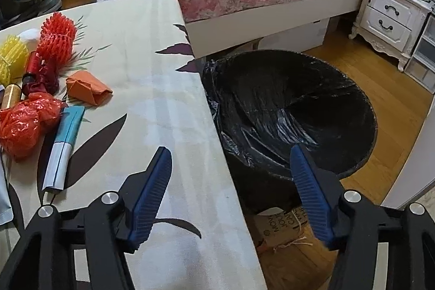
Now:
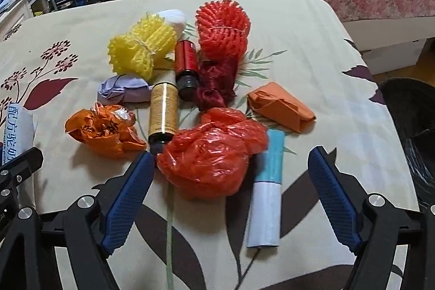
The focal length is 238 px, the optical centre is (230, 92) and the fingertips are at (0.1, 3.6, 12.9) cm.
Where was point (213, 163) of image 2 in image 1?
[12, 124]
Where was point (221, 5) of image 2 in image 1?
[51, 19]
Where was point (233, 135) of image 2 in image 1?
[31, 107]
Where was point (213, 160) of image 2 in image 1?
[14, 122]
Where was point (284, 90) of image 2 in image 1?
[90, 74]
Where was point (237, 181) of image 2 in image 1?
[30, 137]
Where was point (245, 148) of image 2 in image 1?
[37, 115]
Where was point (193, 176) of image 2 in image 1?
[4, 136]
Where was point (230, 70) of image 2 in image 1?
[51, 66]
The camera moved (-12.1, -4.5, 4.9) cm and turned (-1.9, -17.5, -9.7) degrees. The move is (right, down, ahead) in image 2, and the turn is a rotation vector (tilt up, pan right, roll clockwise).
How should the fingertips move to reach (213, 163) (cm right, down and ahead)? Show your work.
In image 1: (12, 124)
Lens distortion: too large to triangulate
Estimated depth ≈ 12.9 cm
Right of the camera ≈ -0.9 cm
Down from the camera ≈ 4.0 cm
Offset = (right, down, depth) - fingertips = (-0.9, 4.0, 12.9) - (0.1, 3.6, 12.9) = (-1.0, 0.4, 0.0) cm
Would the fingertips close on that exact spot? yes
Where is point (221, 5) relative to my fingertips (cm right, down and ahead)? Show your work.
In image 1: (51, 19)
Lens distortion: too large to triangulate
Estimated depth ≈ 23.3 cm
Right of the camera ≈ -0.9 cm
Down from the camera ≈ -8.9 cm
Offset = (right, down, depth) - fingertips = (-0.9, -8.9, 23.3) - (0.1, 3.6, 12.9) = (-1.0, -12.5, 10.4) cm
Would the fingertips close on that exact spot? no
